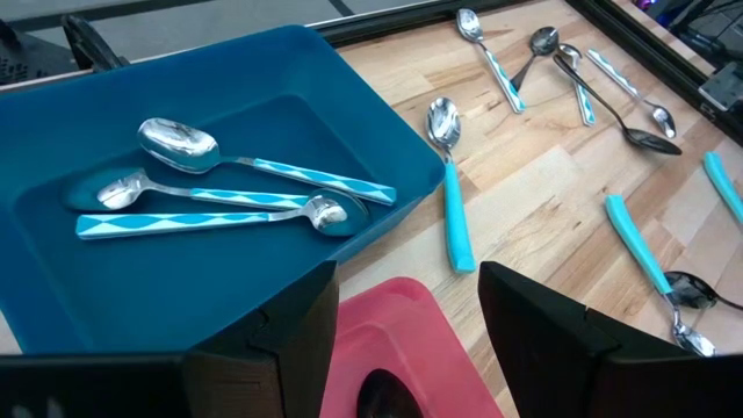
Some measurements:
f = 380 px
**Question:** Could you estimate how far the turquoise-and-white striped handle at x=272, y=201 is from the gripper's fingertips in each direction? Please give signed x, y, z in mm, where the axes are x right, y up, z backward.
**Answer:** -89, 28, -180

